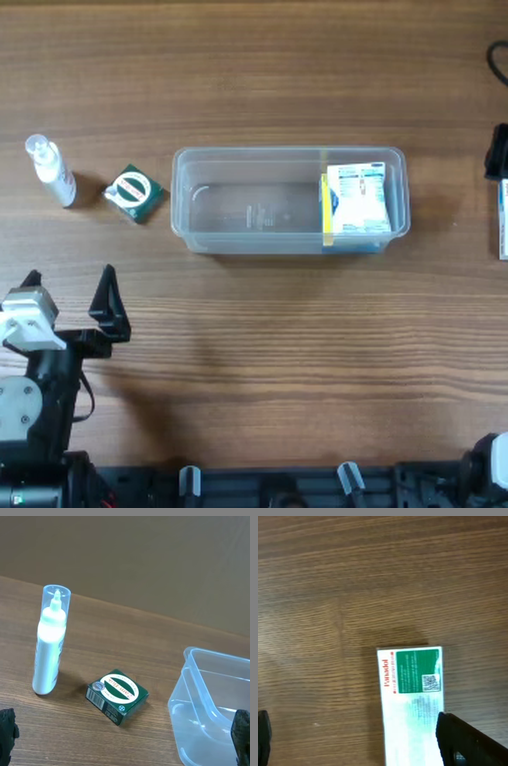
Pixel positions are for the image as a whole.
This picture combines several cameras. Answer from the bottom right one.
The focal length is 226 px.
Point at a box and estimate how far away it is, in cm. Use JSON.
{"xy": [412, 702], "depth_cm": 18.3}
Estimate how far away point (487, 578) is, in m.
0.20
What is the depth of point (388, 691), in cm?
18.3
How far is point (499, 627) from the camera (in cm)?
20.4
